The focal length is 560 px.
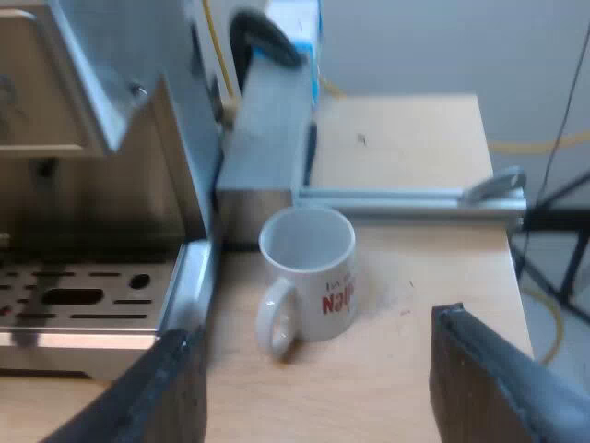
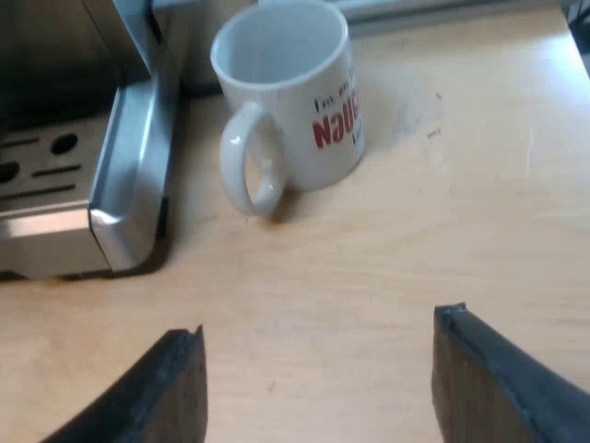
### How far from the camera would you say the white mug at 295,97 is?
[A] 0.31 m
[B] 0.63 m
A

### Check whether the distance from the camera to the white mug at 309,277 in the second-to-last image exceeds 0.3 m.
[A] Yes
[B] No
A

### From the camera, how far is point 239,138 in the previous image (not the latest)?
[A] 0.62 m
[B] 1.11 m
A

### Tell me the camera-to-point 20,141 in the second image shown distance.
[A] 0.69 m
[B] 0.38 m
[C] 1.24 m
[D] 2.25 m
B

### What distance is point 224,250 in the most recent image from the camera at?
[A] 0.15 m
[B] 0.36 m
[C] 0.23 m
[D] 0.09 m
B

